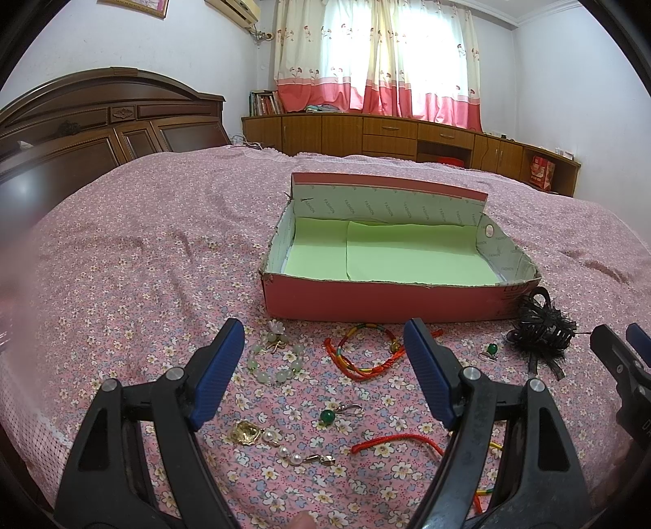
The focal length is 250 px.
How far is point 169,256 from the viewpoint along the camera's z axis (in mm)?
293

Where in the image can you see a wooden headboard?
[102,126]

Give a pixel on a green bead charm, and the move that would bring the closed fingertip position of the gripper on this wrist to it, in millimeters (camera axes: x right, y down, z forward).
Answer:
(328, 416), offset (4, 64, 6)

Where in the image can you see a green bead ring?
(490, 351)

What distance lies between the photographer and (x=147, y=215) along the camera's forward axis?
1.288ft

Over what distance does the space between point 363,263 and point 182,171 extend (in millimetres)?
590

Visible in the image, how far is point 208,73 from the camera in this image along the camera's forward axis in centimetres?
135.9

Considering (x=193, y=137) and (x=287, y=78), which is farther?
(x=287, y=78)

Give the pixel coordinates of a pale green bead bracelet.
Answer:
(275, 360)

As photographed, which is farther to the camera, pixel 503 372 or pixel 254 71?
pixel 254 71

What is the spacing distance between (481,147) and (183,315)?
2609 mm

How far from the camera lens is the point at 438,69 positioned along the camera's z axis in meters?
1.825

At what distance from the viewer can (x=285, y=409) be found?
0.142 metres

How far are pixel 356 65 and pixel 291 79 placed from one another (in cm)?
67.0

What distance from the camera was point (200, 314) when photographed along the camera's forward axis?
204mm

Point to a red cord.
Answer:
(398, 437)

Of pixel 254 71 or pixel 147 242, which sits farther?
pixel 254 71

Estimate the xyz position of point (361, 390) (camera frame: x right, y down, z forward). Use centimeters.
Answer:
(2.8, 9.0, 15.5)

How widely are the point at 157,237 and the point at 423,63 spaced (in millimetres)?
2801

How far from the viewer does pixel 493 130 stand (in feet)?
6.672

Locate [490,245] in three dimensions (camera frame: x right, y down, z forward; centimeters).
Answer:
(23.3, -2.0, 28.8)

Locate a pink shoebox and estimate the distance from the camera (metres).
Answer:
(383,299), 0.189 metres

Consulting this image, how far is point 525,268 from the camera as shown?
0.703ft
